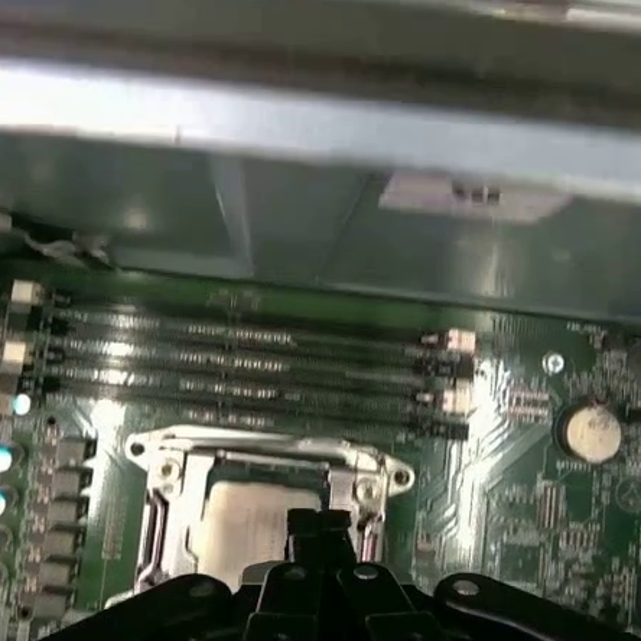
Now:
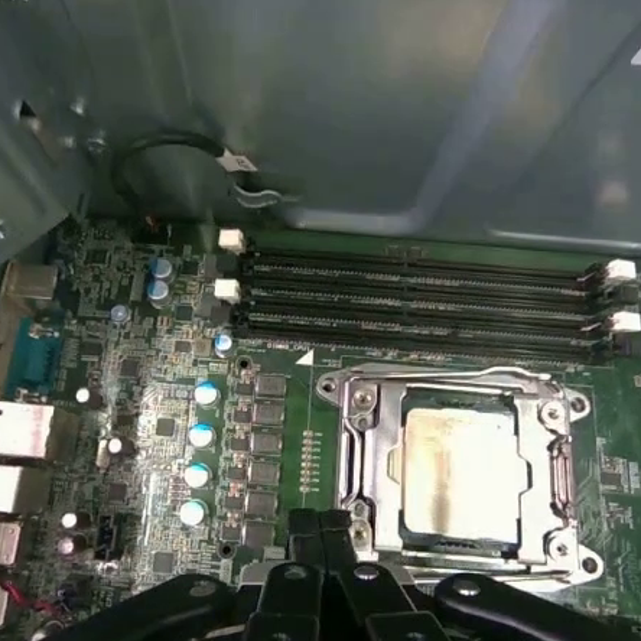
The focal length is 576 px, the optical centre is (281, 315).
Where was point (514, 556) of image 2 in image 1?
hidden
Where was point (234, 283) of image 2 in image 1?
[25, 347]
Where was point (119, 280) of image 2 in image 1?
out of view
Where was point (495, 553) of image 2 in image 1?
hidden
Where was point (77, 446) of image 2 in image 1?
out of view
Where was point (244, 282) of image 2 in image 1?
[45, 338]
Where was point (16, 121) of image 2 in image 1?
out of view
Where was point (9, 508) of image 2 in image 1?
out of view
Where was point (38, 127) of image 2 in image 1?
out of view
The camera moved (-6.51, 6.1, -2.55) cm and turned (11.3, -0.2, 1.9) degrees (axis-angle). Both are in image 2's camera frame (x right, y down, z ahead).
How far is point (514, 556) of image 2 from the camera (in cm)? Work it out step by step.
Same point in image 1: hidden, so can't triangulate
Estimated depth ≈ 19.3 cm
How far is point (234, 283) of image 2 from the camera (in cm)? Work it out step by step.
Same point in image 1: (25, 347)
Lens distortion: small
Without the rotation = (25, 347) rotated by (-11.3, 0.2, -1.9) degrees = (22, 472)
Parallax in x = 22 - 234 = -212 px
Pixels from centre = 22 - 281 = -259 px
Depth = (focal length · move right - pixels from centre · move ahead) / parallax = (576 · (-6.51) - (-259) · (-2.55)) / (-212) = (-3749.76 - 660.45) / (-212) = -4410.21 / (-212) = 20.8 cm
